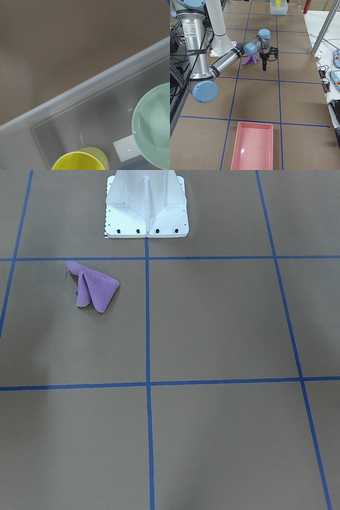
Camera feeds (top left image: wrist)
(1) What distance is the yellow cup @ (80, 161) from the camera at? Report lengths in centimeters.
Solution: 28.3 centimeters from the camera.
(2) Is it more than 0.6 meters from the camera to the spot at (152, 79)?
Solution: no
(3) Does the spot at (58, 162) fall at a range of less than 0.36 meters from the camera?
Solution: yes
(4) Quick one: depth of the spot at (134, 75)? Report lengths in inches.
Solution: Roughly 10.9 inches.
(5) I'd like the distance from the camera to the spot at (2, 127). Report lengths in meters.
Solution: I'd estimate 0.202 meters.
